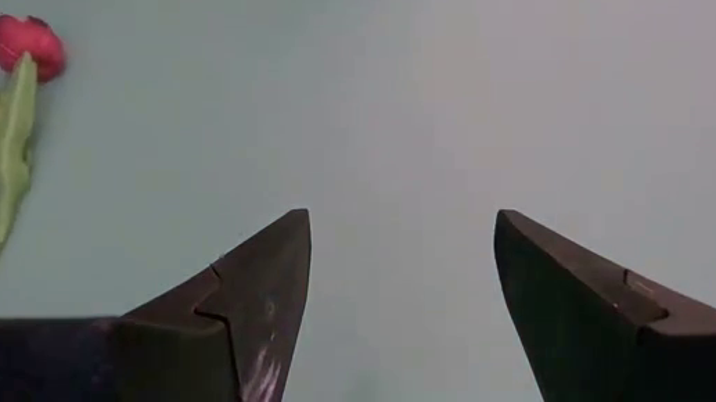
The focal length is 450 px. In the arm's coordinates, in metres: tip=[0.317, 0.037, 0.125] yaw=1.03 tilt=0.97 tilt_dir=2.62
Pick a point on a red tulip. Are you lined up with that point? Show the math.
Red tulip: pixel (27, 35)
Where the gripper would land if lowered straight down: (390, 344)
Error right in the image: about -0.226 m
Error up in the image: about 0.172 m
Image right, in the arm's axes = (cos(yaw), sin(yaw)) = (cos(1.03), sin(1.03)) = (0.515, 0.857)
Image up, in the arm's axes = (-sin(yaw), cos(yaw)) = (-0.857, 0.515)
Move = error right * image right + error up * image up = -0.226 * (0.515, 0.857) + 0.172 * (-0.857, 0.515) = (-0.264, -0.105) m
Goal = tip + move = (0.317, 0.037) + (-0.264, -0.105) = (0.053, -0.068) m
Length of the move = sqrt((-0.264)^2 + (-0.105)^2) = 0.284 m
Lined up (within 0.02 m)? 0.284 >= 0.02, so no
